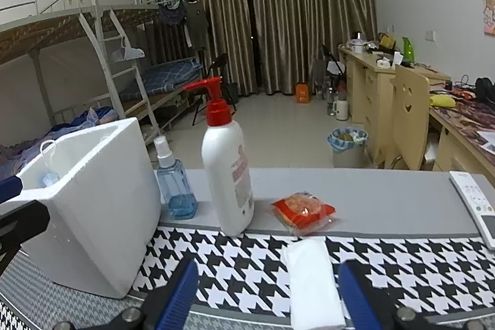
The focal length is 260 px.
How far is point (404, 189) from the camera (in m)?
0.386
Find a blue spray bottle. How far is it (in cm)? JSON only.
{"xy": [175, 183], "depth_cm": 34.7}
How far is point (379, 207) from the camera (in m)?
0.356
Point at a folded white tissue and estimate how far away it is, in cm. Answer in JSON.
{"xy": [314, 288], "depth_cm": 24.6}
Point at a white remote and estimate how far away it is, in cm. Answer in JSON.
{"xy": [478, 208], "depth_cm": 30.0}
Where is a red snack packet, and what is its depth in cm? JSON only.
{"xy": [303, 213], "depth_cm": 32.9}
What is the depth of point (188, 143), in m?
2.462
